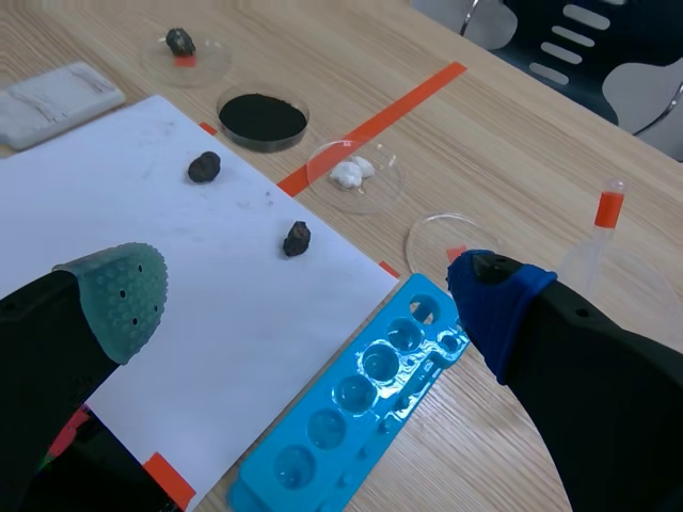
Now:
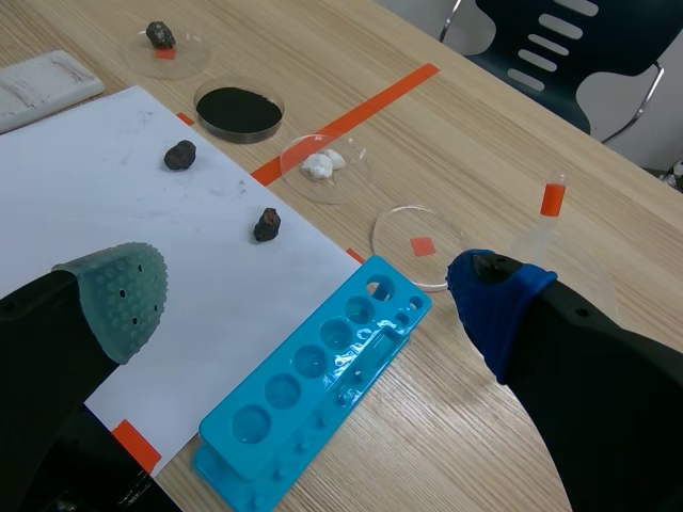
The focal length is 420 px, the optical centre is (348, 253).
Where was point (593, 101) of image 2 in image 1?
[621, 94]
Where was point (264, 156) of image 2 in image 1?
[290, 165]
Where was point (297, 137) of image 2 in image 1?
[323, 143]
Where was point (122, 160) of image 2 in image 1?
[145, 174]
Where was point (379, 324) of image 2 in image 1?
[425, 350]
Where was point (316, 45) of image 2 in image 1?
[338, 46]
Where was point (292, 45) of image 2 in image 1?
[314, 47]
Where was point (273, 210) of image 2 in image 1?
[303, 223]
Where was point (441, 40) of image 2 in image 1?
[462, 35]
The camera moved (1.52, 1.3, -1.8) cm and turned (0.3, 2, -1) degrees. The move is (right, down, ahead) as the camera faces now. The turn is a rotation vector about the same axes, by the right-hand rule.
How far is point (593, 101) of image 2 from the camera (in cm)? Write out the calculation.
Match in image 1: (621, 94)
Lens distortion: small
With the camera's turn undone = (621, 94) rotated by (-0.3, -2, 1) degrees = (603, 104)
Shift in x = 603 - 593 = 10 px
Pixels from centre = 603 - 348 = 255 px
Depth = (focal length × move right - pixels from centre × move ahead) / shift = (420 × 1.52 - 255 × (-1.8)) / 10 = (638.4 - (-459)) / 10 = 1097.4 / 10 = 109.7 cm
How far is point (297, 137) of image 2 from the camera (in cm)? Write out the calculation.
Match in image 1: (323, 143)
Lens distortion: small
With the camera's turn undone = (323, 143) rotated by (-0.3, -2, 1) degrees = (310, 145)
Shift in x = 310 - 297 = 13 px
Pixels from centre = 310 - 348 = -38 px
Depth = (focal length × move right - pixels from centre × move ahead) / shift = (420 × 1.52 - (-38) × (-1.8)) / 13 = (638.4 - 68.4) / 13 = 570 / 13 = 43.8 cm
